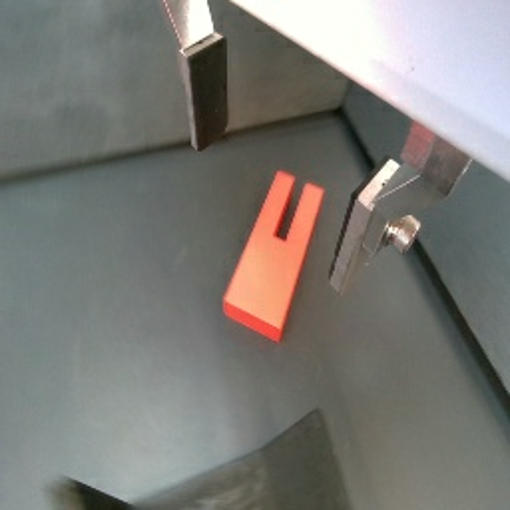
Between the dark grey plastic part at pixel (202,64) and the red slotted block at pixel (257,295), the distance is 109 mm.
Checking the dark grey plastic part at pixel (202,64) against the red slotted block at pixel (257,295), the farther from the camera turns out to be the red slotted block.
